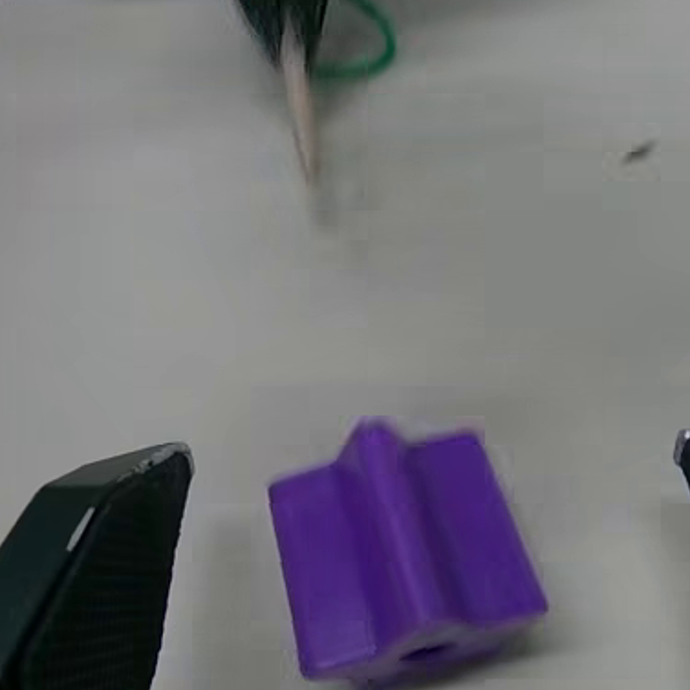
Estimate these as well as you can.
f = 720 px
Prompt: How wide is the purple block from the gripper's point of view?
A. 0.3 in
B. 0.7 in
C. 2.6 in
D. 1.3 in
Response: D

